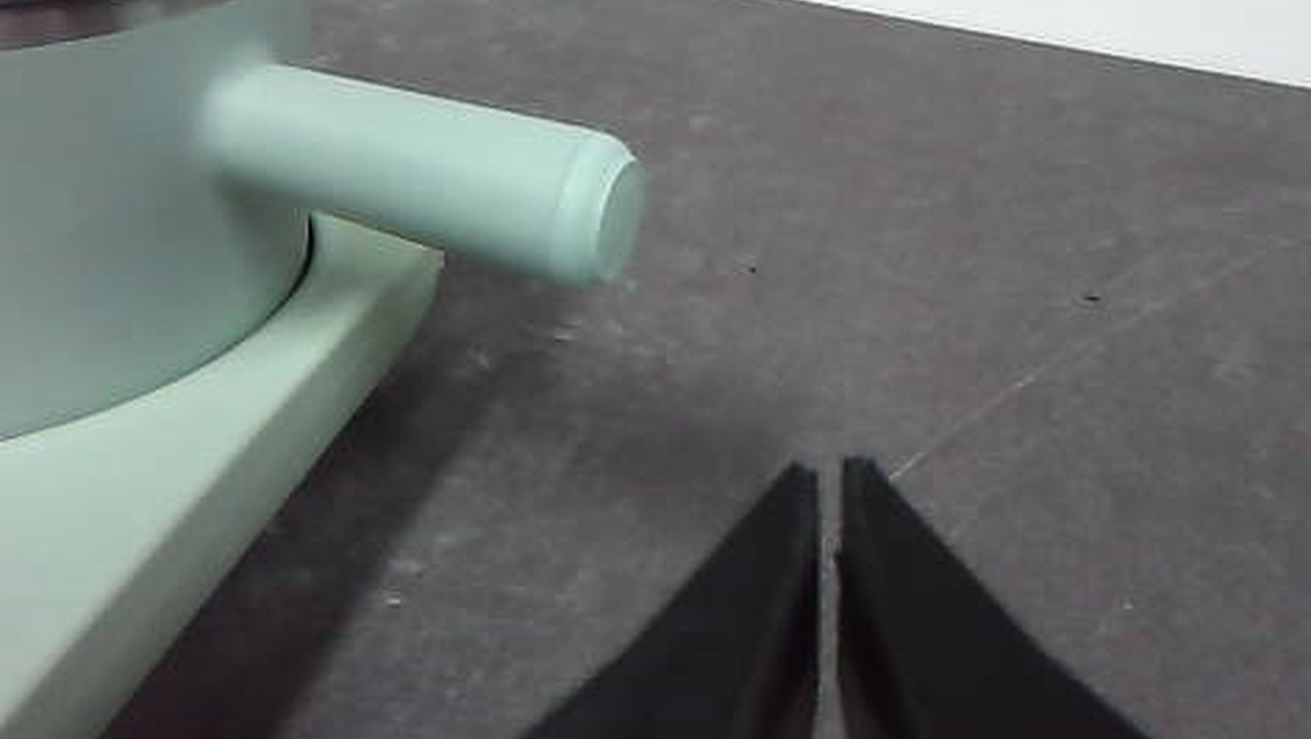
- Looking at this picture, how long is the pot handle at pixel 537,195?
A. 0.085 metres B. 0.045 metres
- A
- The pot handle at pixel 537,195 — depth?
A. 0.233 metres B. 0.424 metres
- A
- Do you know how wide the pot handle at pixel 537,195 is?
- 0.028 metres.
